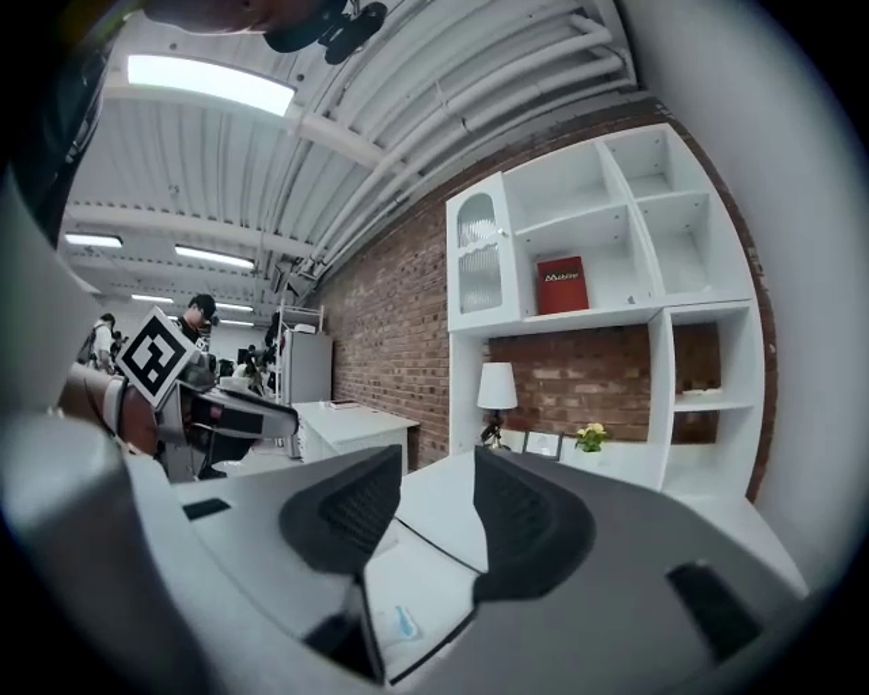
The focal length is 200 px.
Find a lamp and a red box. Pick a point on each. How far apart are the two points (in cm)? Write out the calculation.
Lamp: at (496, 397), depth ~ 73.9 cm
Red box: at (562, 291), depth ~ 68.3 cm
Gap across the image ~ 46.5 cm
Depth gap = 73.9 - 68.3 = 5.6 cm
Straight-line distance = sqrt(gap across the image**2 + depth gap**2) = sqrt(46.5**2 + 5.6**2) = 46.8 cm
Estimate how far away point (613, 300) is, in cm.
61.4
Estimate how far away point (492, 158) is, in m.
1.089
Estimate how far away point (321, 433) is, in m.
1.030
